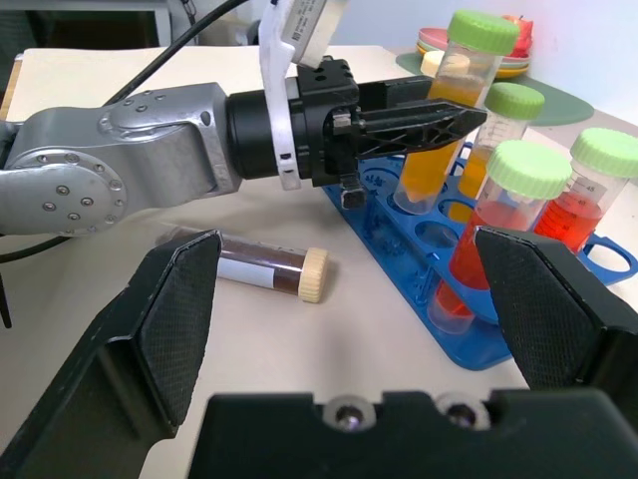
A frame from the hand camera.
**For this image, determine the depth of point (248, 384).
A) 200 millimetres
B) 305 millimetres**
A

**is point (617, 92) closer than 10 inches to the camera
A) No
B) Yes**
A

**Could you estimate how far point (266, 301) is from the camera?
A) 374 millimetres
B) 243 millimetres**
B

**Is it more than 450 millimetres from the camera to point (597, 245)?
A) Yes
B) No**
B

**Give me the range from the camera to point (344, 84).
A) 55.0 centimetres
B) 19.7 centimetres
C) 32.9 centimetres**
B

